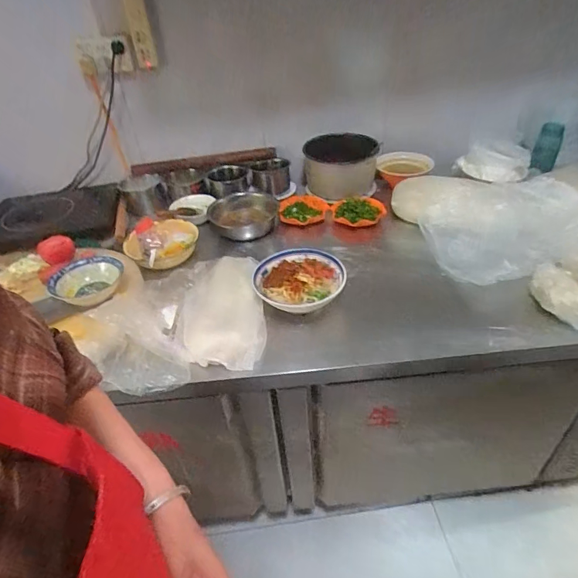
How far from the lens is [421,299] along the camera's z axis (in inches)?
40.49

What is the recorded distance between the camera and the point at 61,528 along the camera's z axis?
0.644 feet

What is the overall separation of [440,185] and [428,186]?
0.108 ft

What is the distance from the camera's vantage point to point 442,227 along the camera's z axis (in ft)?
3.707

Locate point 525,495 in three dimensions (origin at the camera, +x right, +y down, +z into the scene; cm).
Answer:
(79.1, 68.9, 137.4)

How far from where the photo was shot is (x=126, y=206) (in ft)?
4.093

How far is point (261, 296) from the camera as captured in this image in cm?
87.3

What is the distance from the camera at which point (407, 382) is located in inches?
33.59

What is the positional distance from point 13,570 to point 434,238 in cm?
107.4

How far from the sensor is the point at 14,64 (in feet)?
3.567

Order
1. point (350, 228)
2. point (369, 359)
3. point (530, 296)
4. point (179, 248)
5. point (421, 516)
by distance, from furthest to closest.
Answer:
point (421, 516)
point (350, 228)
point (179, 248)
point (530, 296)
point (369, 359)

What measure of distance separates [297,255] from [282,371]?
0.308m

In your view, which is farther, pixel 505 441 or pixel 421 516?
pixel 421 516

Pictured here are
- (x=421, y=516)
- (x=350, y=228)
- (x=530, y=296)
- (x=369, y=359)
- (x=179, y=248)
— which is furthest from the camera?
(x=421, y=516)

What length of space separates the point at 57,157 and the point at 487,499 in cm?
172.6

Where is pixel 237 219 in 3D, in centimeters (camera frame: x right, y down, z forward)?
(-16.3, -21.8, 129.0)

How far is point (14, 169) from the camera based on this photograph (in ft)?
3.981

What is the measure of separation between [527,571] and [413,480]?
0.541m

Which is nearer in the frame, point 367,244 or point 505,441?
point 505,441

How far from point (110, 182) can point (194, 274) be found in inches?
22.38

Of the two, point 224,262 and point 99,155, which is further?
point 99,155

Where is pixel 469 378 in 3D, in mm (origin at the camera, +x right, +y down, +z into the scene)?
(372, 185, 849)

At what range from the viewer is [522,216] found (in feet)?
3.601
